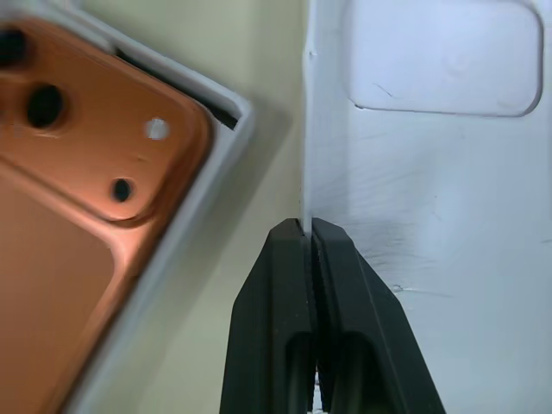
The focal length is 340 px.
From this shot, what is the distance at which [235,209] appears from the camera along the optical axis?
4.58 inches

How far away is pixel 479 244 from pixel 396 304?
2.20 inches

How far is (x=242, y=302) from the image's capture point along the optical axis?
66 millimetres

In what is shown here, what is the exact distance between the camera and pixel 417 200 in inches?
4.07

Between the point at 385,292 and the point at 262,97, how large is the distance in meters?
0.077

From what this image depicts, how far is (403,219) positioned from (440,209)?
1.2 cm

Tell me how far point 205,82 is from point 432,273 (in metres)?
0.092

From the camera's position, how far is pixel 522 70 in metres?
0.109

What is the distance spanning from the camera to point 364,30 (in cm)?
10.8

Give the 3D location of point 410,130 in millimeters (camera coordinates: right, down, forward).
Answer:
(42, -23, 103)

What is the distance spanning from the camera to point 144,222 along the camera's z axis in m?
0.094

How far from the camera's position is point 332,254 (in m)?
0.072

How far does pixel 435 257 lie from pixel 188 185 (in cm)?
7.8

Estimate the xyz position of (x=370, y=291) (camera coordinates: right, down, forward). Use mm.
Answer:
(19, 17, 66)

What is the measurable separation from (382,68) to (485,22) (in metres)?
0.036

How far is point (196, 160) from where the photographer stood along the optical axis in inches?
3.80

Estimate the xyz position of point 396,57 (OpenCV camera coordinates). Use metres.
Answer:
(0.040, -0.048, 0.109)

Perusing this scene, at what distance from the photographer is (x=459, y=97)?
10.9 cm
